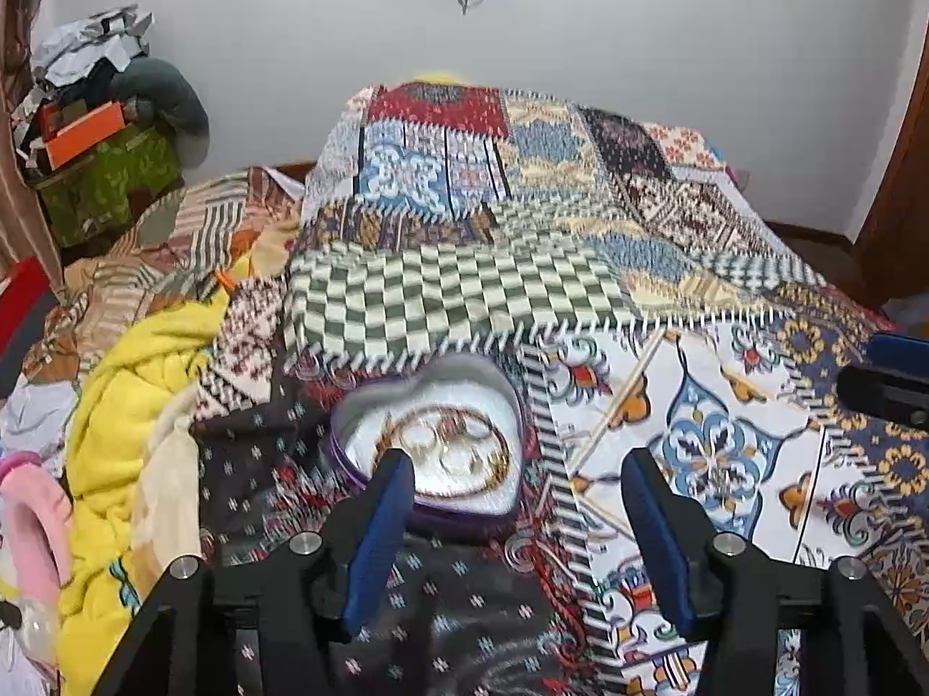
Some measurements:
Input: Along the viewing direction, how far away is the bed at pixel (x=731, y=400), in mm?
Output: 272 millimeters
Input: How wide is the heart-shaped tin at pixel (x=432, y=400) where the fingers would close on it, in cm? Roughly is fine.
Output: 10 centimeters
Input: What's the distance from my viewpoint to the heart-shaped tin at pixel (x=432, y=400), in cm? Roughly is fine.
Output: 23 centimeters
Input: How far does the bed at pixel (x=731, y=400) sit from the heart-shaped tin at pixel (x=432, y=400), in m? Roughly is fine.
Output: 0.19 meters
